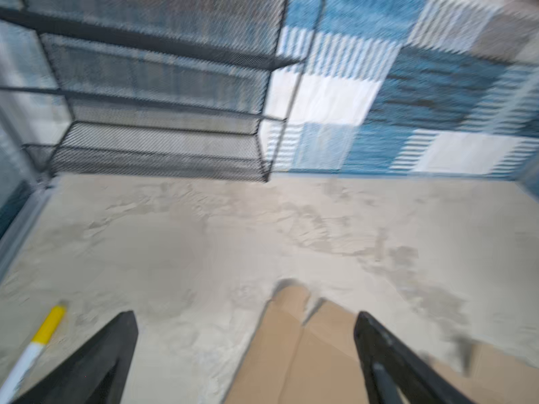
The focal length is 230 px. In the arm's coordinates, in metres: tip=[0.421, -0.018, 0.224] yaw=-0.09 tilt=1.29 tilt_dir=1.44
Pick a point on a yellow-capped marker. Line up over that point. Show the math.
Yellow-capped marker: at (10, 388)
Spot straight below the gripper: (218, 402)
Gap right in the image ≈ -0.199 m
Gap up in the image ≈ 0.005 m
Image right, in the arm's axes = (cos(yaw), sin(yaw)) = (cos(-0.09), sin(-0.09)) = (0.996, -0.090)
Image up, in the arm's axes = (-sin(yaw), cos(yaw)) = (0.090, 0.996)
Move = gap right · image right + gap up · image up = -0.199 · (0.996, -0.090) + 0.005 · (0.090, 0.996) = (-0.198, 0.023) m
Target = tip + move = (0.421, -0.018) + (-0.198, 0.023) = (0.223, 0.005) m
Distance to move = √((-0.198)² + 0.023²) = 0.199 m
Lined up before the move (within 0.02 m)? 0.199 ≥ 0.02, so no
